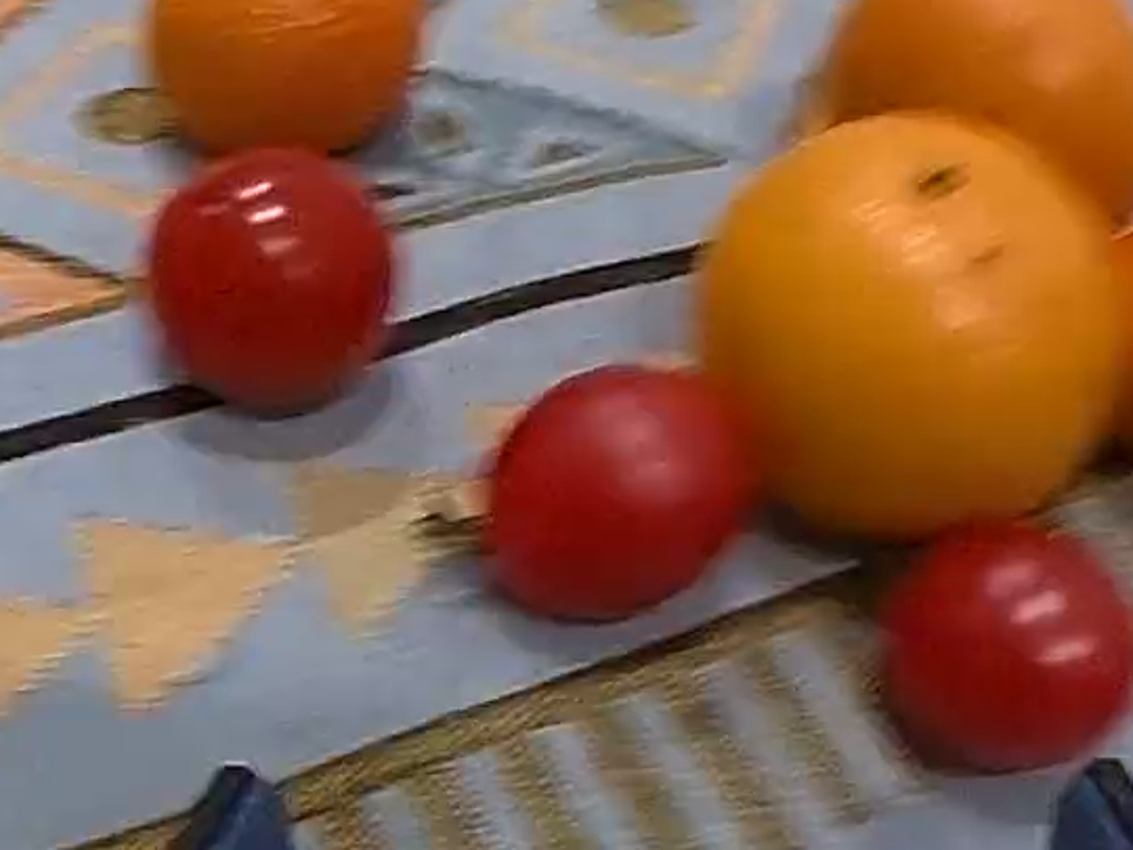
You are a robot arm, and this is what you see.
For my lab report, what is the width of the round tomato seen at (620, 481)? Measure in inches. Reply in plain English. The estimated width of the round tomato seen at (620, 481) is 1.2 in.
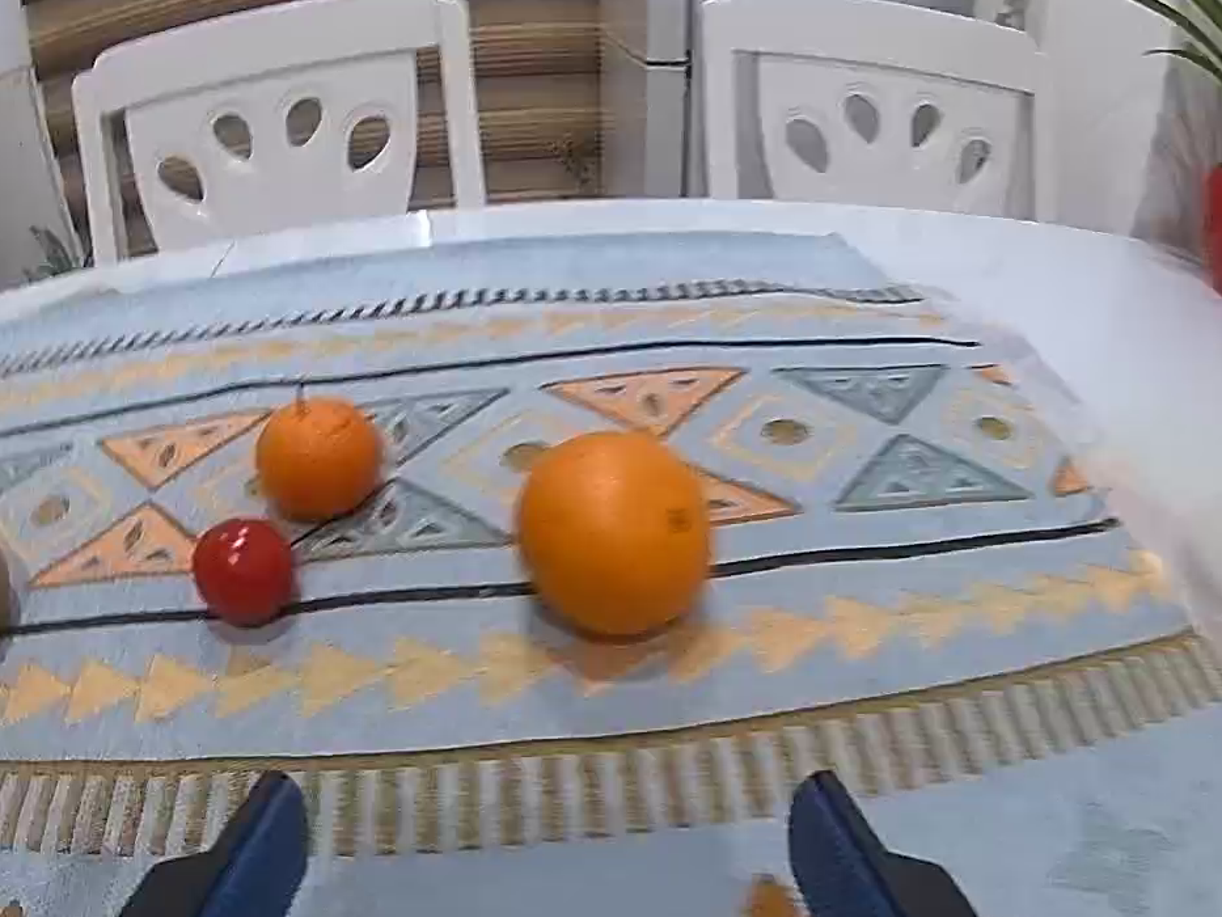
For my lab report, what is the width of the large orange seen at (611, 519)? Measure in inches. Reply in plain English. The estimated width of the large orange seen at (611, 519) is 2.0 in.
